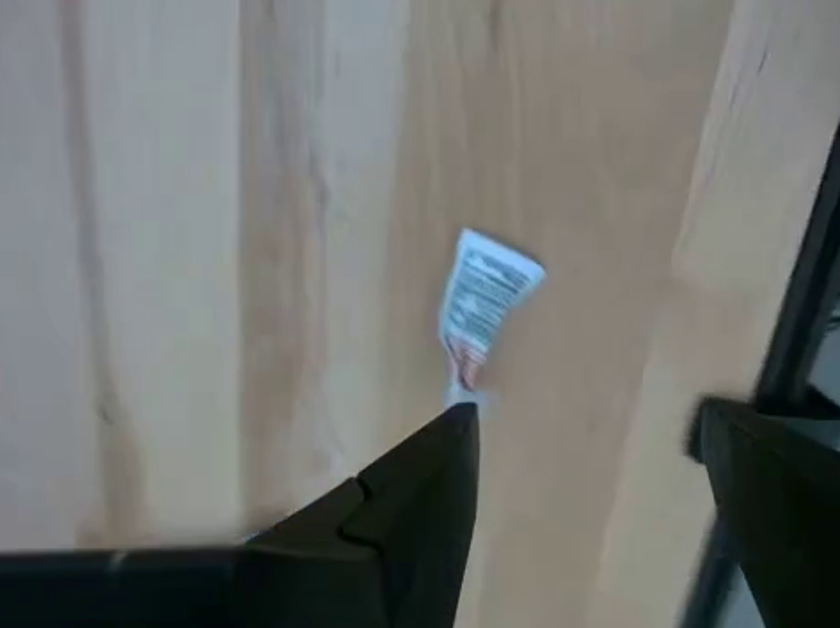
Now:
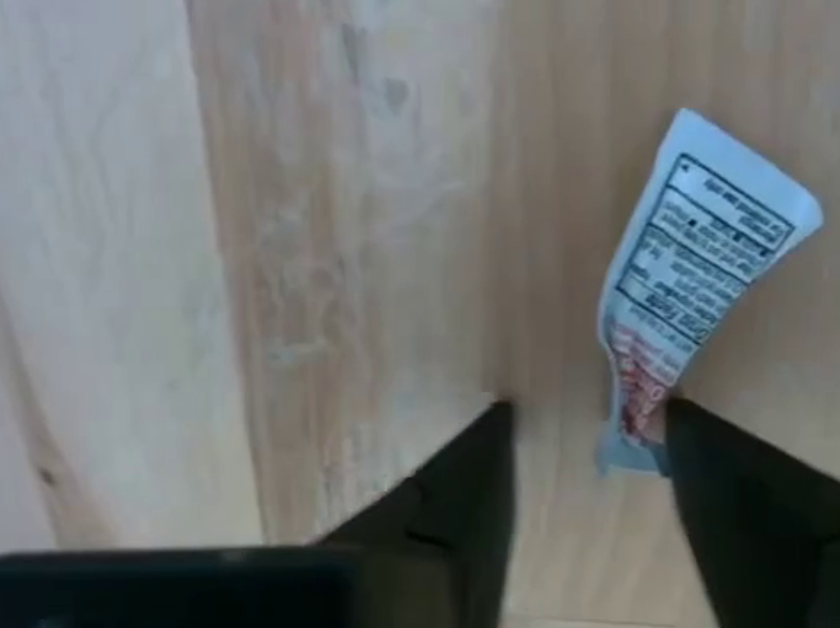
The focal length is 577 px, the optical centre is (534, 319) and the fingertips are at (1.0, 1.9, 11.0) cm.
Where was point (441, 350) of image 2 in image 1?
[356, 347]
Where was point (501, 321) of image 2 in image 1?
[389, 330]
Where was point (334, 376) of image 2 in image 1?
[296, 361]
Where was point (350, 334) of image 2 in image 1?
[308, 337]
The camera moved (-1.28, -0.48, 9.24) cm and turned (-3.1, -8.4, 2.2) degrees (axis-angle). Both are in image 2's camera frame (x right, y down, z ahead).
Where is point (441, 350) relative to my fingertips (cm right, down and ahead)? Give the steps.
Same point in image 1: (356, 347)
Lens distortion: small
With the camera's turn undone = (356, 347) rotated by (3.1, 8.4, -2.2) degrees = (446, 320)
Shift in y = 320 − 350 = -30 px
Pixels from centre = 320 − 319 = 1 px
Depth = (focal length × move down − pixels from centre × move ahead) ÷ shift = (577 × (-0.48) − 1 × 9.24) ÷ (-30) = (-276.96 − 9.24) ÷ (-30) = -286.2 ÷ (-30) = 9.5 cm
Right of the camera = (x − centre x) × depth ÷ focal length = (441 − 534) × 9.5 ÷ 577 = -1.5 cm
Down from the camera = (y − centre y) × depth ÷ focal length = (350 − 319) × 9.5 ÷ 577 = 0.5 cm
Offset = (right, down, depth) − fingertips = (-1.5, 0.5, 9.5) − (1.0, 1.9, 11.0) = (-2.5, -1.4, -1.5) cm
Between the fingers? no
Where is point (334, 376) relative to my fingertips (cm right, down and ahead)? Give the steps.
Same point in image 1: (296, 361)
Lens distortion: small
With the camera's turn undone = (296, 361) rotated by (3.1, 8.4, -2.2) degrees = (392, 335)
Shift in x = 392 − 334 = 58 px
Pixels from centre = 392 − 534 = -142 px
Depth = (focal length × move right − pixels from centre × move ahead) ÷ shift = (577 × (-1.28) − (-142) × 9.24) ÷ 58 = (-738.56 − (-1312.08)) ÷ 58 = 573.52 ÷ 58 = 9.9 cm
Right of the camera = (x − centre x) × depth ÷ focal length = (334 − 534) × 9.9 ÷ 577 = -3.4 cm
Down from the camera = (y − centre y) × depth ÷ focal length = (376 − 319) × 9.9 ÷ 577 = 1.0 cm
Offset = (right, down, depth) − fingertips = (-3.4, 1.0, 9.9) − (1.0, 1.9, 11.0) = (-4.4, -0.9, -1.1) cm
Between the fingers? maybe
